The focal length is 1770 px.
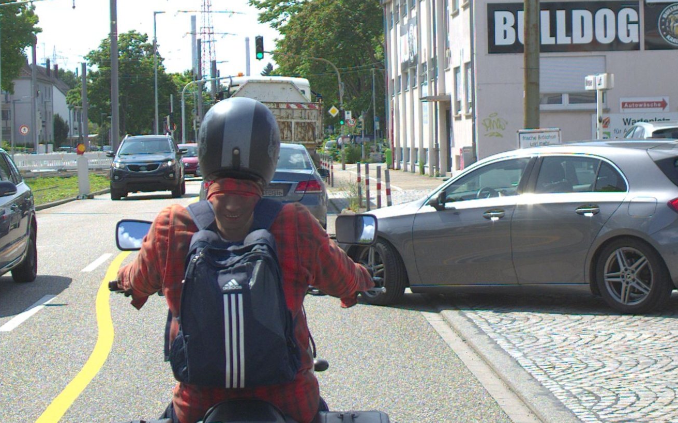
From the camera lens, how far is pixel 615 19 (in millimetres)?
49628

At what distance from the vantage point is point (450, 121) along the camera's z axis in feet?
209

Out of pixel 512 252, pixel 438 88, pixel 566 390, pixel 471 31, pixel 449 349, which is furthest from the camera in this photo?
pixel 438 88

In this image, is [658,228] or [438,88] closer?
[658,228]

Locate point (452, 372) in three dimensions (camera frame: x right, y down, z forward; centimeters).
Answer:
(76, 107, 1198)

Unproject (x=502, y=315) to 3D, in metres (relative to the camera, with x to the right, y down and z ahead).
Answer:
(1.38, 0.88, 15.07)

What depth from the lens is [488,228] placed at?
50.4 feet

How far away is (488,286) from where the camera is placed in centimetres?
1543

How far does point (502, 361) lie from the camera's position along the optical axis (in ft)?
39.9

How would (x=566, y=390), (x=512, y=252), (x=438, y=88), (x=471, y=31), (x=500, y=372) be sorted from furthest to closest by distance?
(x=438, y=88) > (x=471, y=31) > (x=512, y=252) > (x=500, y=372) > (x=566, y=390)

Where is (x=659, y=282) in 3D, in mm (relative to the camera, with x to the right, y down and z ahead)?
(2571, 567, 14314)

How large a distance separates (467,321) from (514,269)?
2.24ft

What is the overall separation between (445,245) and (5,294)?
4067mm

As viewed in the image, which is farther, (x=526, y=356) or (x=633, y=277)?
(x=633, y=277)

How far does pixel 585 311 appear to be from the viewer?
15134 millimetres

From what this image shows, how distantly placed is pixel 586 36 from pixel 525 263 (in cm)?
3534

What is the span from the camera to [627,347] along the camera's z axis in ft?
41.1

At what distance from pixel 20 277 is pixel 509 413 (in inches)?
301

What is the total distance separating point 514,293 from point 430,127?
188 ft

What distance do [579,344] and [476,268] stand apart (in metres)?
2.62

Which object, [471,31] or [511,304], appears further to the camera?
[471,31]

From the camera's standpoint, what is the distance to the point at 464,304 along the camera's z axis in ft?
53.3

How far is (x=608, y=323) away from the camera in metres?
14.1
